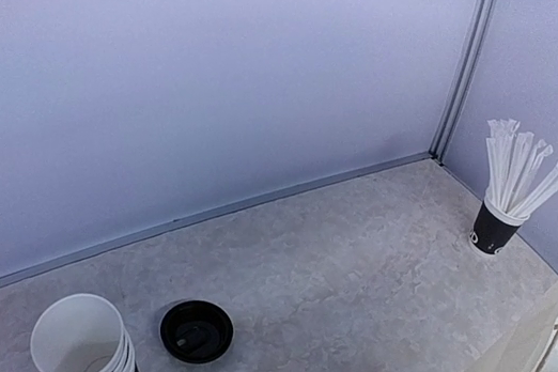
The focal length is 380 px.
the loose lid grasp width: 0.092 m
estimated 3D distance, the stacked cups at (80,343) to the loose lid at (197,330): 0.168 m
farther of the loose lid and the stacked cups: the loose lid
